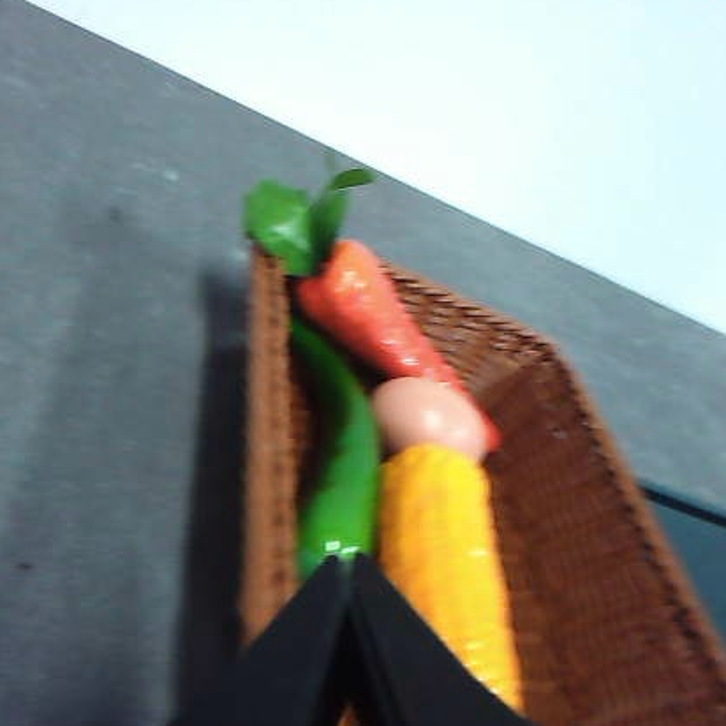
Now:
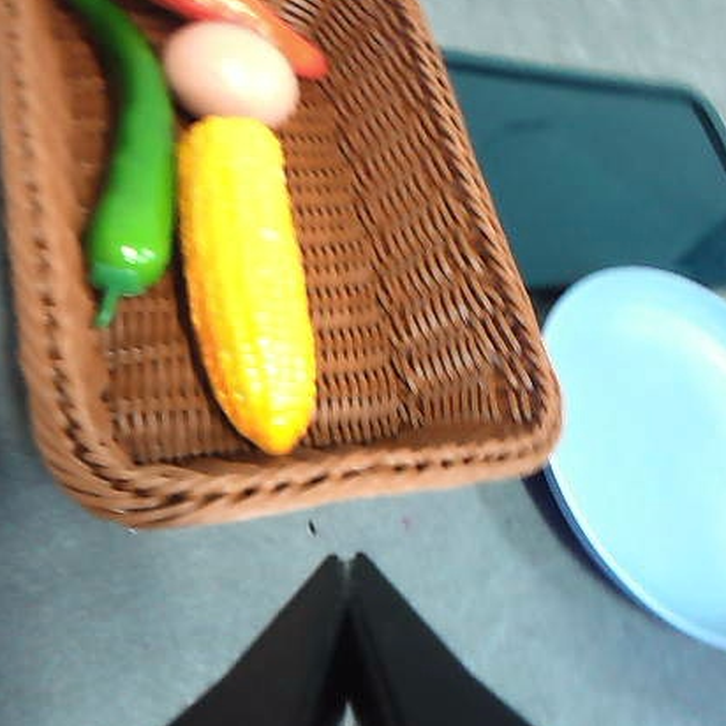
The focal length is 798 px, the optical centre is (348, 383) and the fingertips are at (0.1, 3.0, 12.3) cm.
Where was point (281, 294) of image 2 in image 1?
[490, 614]
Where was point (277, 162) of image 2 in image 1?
[483, 490]
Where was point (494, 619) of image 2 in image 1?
out of view
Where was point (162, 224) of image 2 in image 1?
[364, 531]
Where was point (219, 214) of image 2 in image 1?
[429, 525]
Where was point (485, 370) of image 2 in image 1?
out of view
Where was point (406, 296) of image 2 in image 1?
[590, 673]
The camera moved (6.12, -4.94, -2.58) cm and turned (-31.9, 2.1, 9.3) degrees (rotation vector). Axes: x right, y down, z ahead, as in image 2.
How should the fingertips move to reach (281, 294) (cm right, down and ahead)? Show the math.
In image 1: (490, 614)
Lens distortion: small
With the camera's turn undone = (490, 614) rotated by (31.9, -2.1, -9.3) degrees = (459, 136)
Disparity in x = 459 - 281 = 178 px
Pixels from centre = 459 - 348 = 111 px
Depth = (focal length × move right - pixels from centre × move ahead) / disparity = (798 × 6.12 - 111 × (-2.58)) / 178 = (4883.76 - (-286.38)) / 178 = 5170.14 / 178 = 29.0 cm
Right of the camera = (x - centre x) × depth / focal length = (281 - 348) × 29.0 / 798 = -2.4 cm
Down from the camera = (y - centre y) × depth / focal length = (294 - 383) × 29.0 / 798 = -3.2 cm
From the fingertips = (right, down, depth) - fingertips = (-2.4, -3.2, 29.0) - (0.1, 3.0, 12.3) = (-2.5, -6.2, 16.7) cm
Is that point where the fingertips would close? no
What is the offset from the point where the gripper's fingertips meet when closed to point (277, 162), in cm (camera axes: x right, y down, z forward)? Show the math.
In image 1: (483, 490)
Lens distortion: small
With the camera's turn undone = (483, 490) rotated by (31.9, -2.1, -9.3) degrees = (442, 2)
Disparity in x = 442 - 277 = 165 px
Pixels from centre = 442 - 348 = 94 px
Depth = (focal length × move right - pixels from centre × move ahead) / disparity = (798 × 6.12 - 94 × (-2.58)) / 165 = (4883.76 - (-242.52)) / 165 = 5126.28 / 165 = 31.1 cm
Right of the camera = (x - centre x) × depth / focal length = (277 - 348) × 31.1 / 798 = -2.8 cm
Down from the camera = (y - centre y) × depth / focal length = (162 - 383) × 31.1 / 798 = -8.6 cm
From the fingertips = (right, down, depth) - fingertips = (-2.8, -8.6, 31.1) - (0.1, 3.0, 12.3) = (-2.9, -11.6, 18.8) cm
Is that point where the fingertips would close? no
